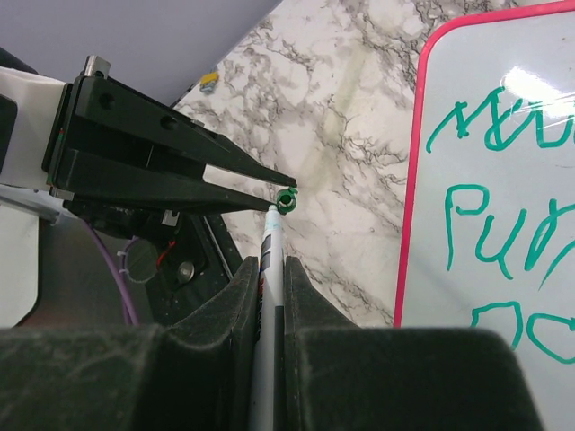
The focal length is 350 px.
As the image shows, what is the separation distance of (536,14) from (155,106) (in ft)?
0.71

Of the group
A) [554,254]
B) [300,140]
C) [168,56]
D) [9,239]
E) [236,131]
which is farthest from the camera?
[9,239]

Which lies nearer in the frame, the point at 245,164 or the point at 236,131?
the point at 245,164

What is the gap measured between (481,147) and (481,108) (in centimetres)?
2.4

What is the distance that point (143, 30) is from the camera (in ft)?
1.92

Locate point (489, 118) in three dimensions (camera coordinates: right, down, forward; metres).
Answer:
(0.123, -0.061, 0.215)

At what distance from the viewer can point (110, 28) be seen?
56.2 cm

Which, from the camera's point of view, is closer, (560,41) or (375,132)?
(560,41)

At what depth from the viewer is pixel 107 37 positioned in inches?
22.38

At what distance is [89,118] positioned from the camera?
17.6 centimetres

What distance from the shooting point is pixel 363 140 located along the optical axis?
421 mm

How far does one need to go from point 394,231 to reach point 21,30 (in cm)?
60.1

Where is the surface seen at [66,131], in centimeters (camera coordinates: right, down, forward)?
(-11.5, -4.4, 17.9)

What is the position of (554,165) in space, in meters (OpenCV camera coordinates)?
(0.153, -0.030, 0.201)

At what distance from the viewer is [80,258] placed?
1.989 feet

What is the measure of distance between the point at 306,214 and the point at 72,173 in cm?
28.0

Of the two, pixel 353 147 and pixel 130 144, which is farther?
pixel 353 147

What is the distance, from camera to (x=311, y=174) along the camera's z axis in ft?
1.45

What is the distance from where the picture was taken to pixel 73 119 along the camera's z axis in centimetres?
17.9

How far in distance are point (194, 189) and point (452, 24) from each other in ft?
0.62

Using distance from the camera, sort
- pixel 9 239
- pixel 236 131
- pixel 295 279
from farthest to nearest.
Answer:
pixel 9 239, pixel 236 131, pixel 295 279

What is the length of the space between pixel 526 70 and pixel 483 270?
4.90 inches

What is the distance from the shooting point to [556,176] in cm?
20.1
